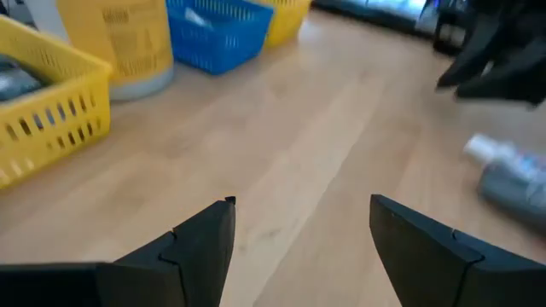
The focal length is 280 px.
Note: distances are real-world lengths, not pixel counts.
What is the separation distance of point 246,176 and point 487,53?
0.254 meters

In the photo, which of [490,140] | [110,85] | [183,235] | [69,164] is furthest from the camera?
[490,140]

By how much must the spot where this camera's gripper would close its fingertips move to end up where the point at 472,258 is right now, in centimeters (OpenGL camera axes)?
(3.3, -0.3, 5.0)

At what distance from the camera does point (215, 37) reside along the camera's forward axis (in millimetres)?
274

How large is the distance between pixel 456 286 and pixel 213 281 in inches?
2.47

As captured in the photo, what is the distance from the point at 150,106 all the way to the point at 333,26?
0.371 meters

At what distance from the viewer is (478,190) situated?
0.722ft

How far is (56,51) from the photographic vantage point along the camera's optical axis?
0.670 feet

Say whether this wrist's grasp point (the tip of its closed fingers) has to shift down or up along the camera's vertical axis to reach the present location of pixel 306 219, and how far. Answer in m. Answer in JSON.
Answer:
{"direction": "down", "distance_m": 0.024}

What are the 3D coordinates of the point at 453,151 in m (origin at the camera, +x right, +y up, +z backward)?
(0.168, 0.005, -0.258)

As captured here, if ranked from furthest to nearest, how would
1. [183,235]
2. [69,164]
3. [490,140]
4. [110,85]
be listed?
[490,140] → [110,85] → [69,164] → [183,235]

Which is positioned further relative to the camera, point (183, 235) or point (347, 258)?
point (347, 258)

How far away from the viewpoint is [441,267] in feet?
0.218

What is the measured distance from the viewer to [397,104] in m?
0.310

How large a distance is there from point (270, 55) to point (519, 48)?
0.264 metres

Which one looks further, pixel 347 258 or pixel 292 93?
pixel 292 93

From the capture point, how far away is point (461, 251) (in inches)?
2.49

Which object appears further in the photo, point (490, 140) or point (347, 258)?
point (490, 140)

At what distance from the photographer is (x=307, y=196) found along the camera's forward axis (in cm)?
20.3

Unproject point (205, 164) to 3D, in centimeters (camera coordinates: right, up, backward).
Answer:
(-5.5, -0.6, -21.5)

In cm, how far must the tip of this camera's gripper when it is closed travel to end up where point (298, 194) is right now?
9.5

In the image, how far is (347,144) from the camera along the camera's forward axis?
251mm

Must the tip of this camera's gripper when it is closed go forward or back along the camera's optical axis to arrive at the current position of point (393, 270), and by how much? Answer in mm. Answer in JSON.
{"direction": "back", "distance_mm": 21}

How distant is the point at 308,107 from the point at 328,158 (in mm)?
76

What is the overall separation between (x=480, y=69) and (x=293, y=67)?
0.197 meters

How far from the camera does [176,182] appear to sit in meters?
0.198

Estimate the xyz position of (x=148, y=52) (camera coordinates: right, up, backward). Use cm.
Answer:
(-11.3, 9.3, -24.4)
